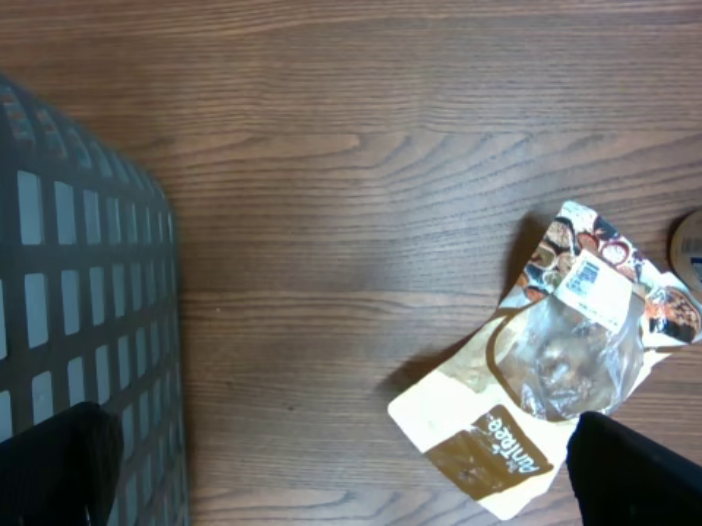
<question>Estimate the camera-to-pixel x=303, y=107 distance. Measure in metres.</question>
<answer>0.370</answer>
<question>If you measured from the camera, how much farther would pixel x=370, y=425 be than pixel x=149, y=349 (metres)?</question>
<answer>0.102</answer>
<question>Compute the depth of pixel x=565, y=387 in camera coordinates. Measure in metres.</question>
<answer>0.332</answer>
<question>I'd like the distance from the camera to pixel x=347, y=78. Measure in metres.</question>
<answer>0.369</answer>
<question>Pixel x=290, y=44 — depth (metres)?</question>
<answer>0.368</answer>
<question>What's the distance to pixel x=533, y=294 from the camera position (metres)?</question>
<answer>0.343</answer>
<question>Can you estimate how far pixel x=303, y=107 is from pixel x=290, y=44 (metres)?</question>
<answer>0.050</answer>
